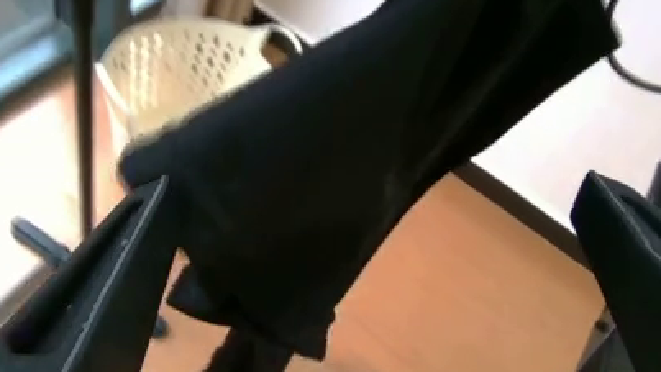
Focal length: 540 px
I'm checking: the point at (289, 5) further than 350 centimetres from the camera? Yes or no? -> no
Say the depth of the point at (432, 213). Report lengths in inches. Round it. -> 64 inches
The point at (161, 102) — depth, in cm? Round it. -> 140 centimetres
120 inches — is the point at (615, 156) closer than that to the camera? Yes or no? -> yes
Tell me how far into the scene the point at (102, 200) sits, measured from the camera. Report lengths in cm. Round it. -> 128 centimetres
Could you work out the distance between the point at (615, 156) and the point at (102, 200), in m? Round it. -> 1.37 metres
